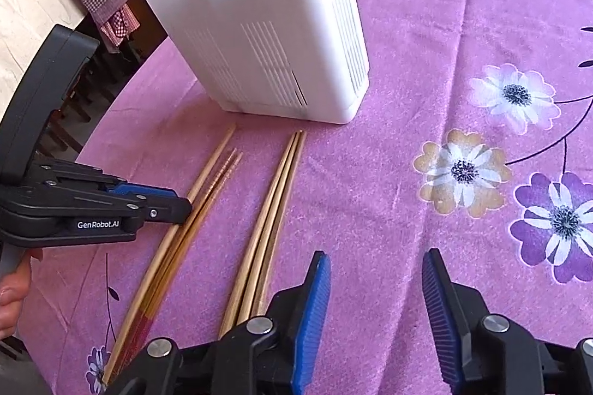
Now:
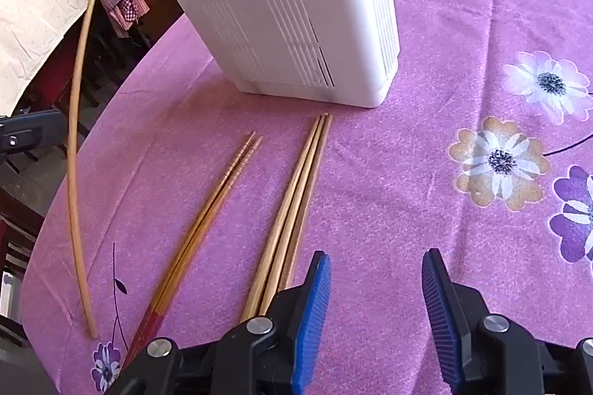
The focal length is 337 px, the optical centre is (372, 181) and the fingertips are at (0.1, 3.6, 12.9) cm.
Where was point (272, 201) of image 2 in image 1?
[251, 213]
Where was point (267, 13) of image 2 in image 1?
[243, 39]
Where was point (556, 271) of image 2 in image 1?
[517, 275]
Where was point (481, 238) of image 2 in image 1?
[442, 244]
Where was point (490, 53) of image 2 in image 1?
[458, 68]
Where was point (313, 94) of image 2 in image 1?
[289, 113]
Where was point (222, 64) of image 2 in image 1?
[205, 85]
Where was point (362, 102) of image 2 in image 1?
[334, 119]
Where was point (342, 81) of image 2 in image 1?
[314, 101]
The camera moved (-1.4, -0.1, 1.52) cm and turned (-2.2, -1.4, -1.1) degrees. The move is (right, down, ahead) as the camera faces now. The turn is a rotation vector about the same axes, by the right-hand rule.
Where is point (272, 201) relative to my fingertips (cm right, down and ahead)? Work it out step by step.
Same point in image 1: (251, 213)
Lens distortion: too large to triangulate
Depth by eye ≈ 20.7 cm
Right of the camera ≈ -6.3 cm
Down from the camera ≈ 1.3 cm
From the fingertips = (right, down, depth) − fingertips = (-6.3, 1.3, 20.7) − (0.1, 3.6, 12.9) = (-6.4, -2.3, 7.8) cm
If I closed now, would that point be between the fingertips? no
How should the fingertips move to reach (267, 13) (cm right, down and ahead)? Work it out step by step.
Same point in image 1: (243, 39)
Lens distortion: too large to triangulate
Depth by eye ≈ 17.0 cm
Right of the camera ≈ -6.0 cm
Down from the camera ≈ -9.6 cm
From the fingertips = (right, down, depth) − fingertips = (-6.0, -9.6, 17.0) − (0.1, 3.6, 12.9) = (-6.1, -13.2, 4.1) cm
If I closed now, would that point be between the fingertips? no
